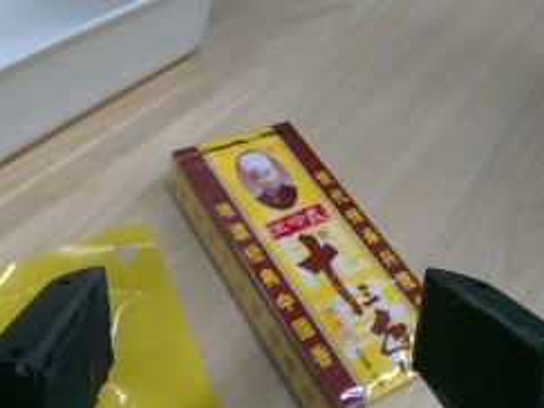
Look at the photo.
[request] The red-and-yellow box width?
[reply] 6.1 cm
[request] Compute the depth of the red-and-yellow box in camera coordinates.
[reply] 17.2 cm
